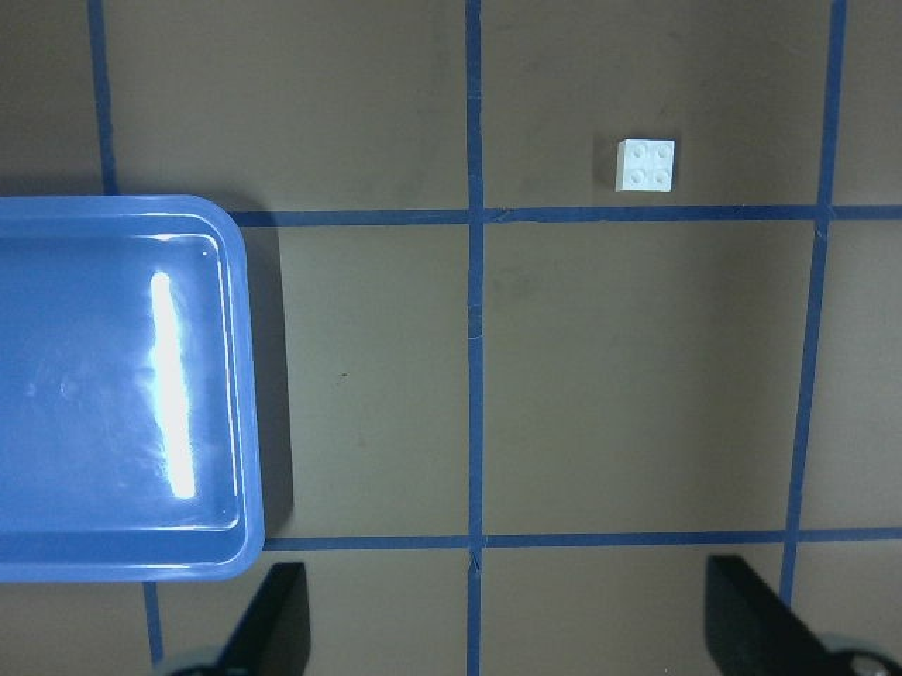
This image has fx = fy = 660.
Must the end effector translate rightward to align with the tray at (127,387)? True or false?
false
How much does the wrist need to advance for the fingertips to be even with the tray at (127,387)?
~30 cm
